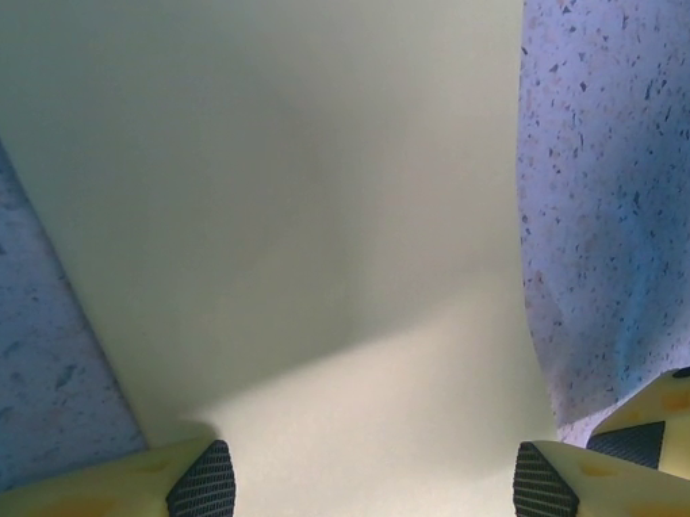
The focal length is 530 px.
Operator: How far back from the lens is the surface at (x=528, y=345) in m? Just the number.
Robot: 0.144
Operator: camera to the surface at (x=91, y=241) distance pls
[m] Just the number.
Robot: 0.074
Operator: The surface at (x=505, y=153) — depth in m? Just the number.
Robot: 0.120
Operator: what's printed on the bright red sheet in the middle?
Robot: The sheet in the middle is a pale cream or greenish colour, not red, and no printing is visible on it.
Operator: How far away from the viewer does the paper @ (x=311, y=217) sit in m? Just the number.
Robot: 0.094
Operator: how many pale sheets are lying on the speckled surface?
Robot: Just one pale sheet is visible.
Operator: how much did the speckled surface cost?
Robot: Can't tell what it cost from a photo.
